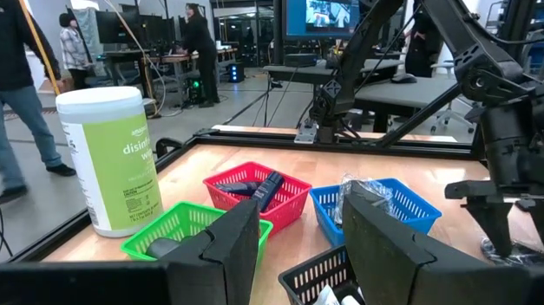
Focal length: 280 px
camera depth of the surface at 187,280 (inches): 1.6
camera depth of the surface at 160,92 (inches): 164.2
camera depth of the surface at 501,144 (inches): 14.5
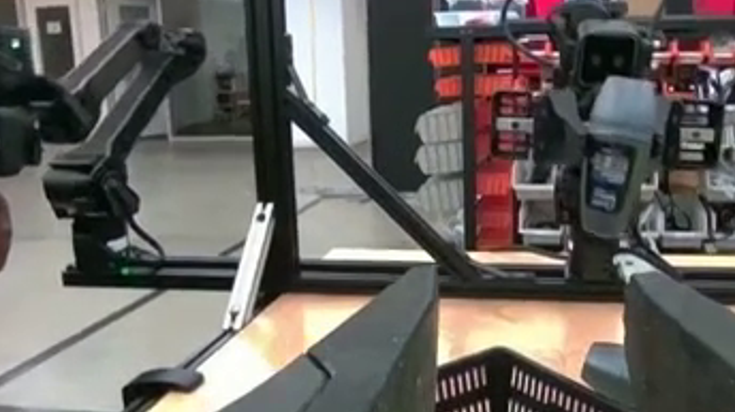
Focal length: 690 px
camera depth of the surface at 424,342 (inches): 3.5
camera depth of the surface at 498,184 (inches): 93.4
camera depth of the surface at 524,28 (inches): 88.3
